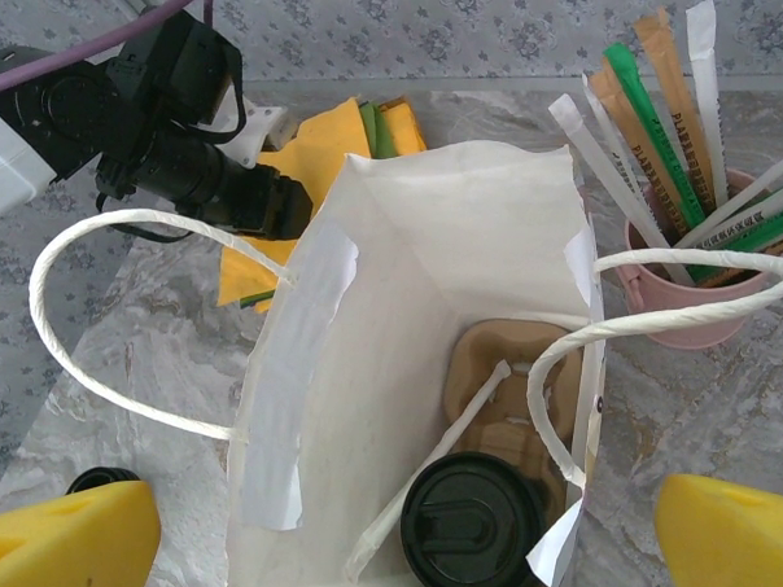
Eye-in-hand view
<question>Looking at the lidded cup at pixel (x=471, y=526), would the carrier at pixel (x=511, y=377) have to come closer to the camera or go farther from it to end up there? Return JSON.</question>
<answer>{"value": "closer"}</answer>
<question>How should the gripper move sideways to get away from the lidded cup at pixel (x=471, y=526): to the left or to the right? Return JSON.</question>
<answer>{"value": "left"}</answer>
<question>which side of the image does the carrier at pixel (x=511, y=377) need to move toward to line up with the gripper? Return JSON.</question>
<answer>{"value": "left"}</answer>
<question>Lateral alignment with the bag at pixel (x=427, y=258): which direction should the gripper move? Return JSON.</question>
<answer>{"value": "right"}</answer>
<question>In this photo, would you say the carrier at pixel (x=511, y=377) is down or up from the bag at pixel (x=427, y=258)? Return JSON.</question>
<answer>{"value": "down"}</answer>
<question>Does a forward translation of 10 cm leave the gripper's fingertips short of the point level with the bag at pixel (x=427, y=258)? Return JSON.</question>
<answer>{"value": true}</answer>
